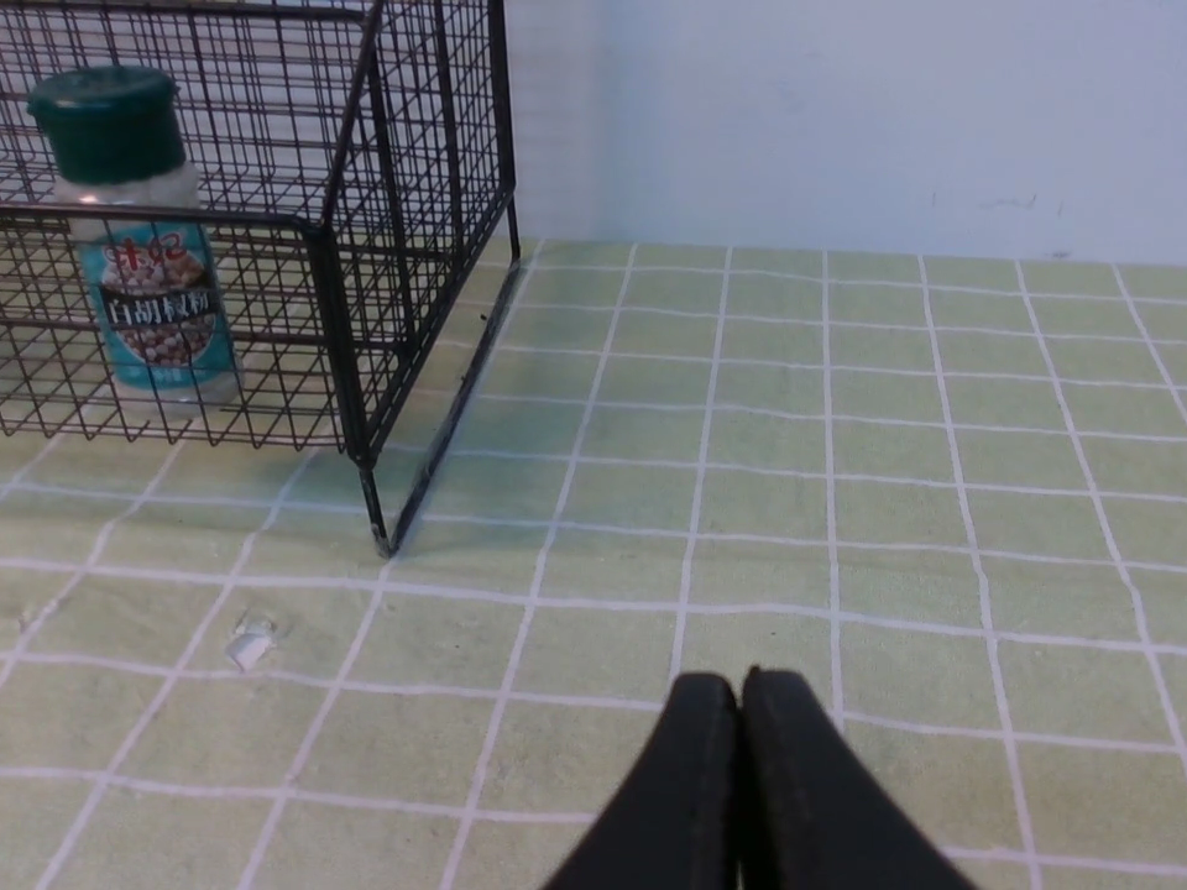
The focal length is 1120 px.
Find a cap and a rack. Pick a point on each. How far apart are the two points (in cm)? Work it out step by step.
Cap: pixel (104, 115), depth ≈ 30.7 cm
Rack: pixel (396, 214), depth ≈ 37.8 cm
Offset in the image plane ≈ 6.1 cm
Depth offset = 37.8 - 30.7 = 7.1 cm
Straight-line distance = √(offset in the image plane² + depth offset²) = √(6.1² + 7.1²) = 9.4 cm
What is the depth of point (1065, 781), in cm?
30.7
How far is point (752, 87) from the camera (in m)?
0.529
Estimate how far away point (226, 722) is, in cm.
32.0
